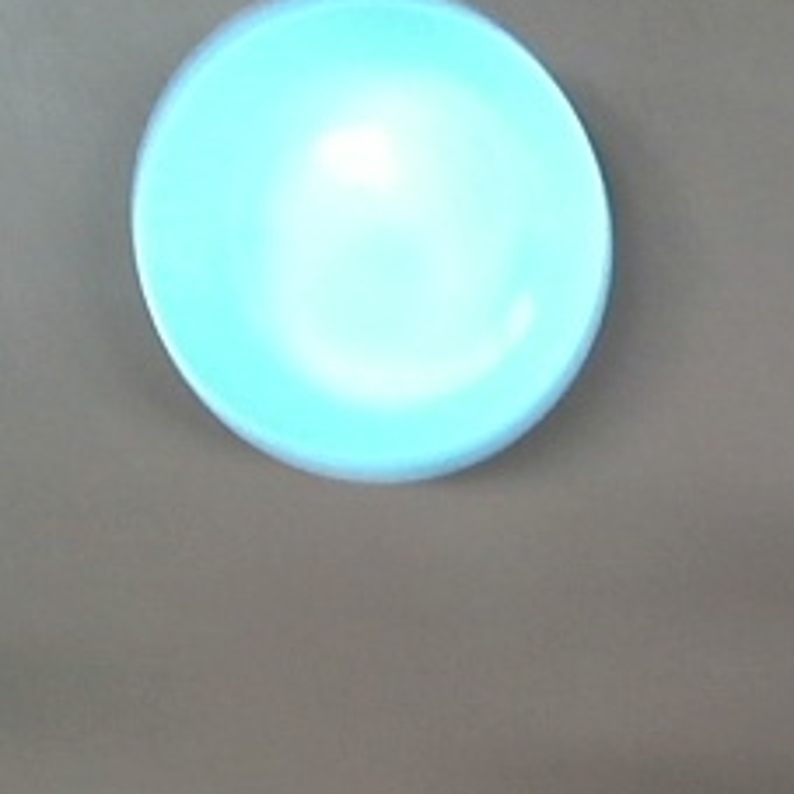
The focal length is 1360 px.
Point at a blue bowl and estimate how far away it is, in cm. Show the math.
Position in the image: (372, 232)
Endpoints: (131, 232), (613, 232)
Apparent size = 613 - 131 = 482 px
Physical size ≈ 12.3 cm
Depth = focal length × physical size / apparent size = 1360 × 12.3 / 482 = 34.7 cm
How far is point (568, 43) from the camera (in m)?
0.374
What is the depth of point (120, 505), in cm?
40.1
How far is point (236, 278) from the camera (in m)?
0.368
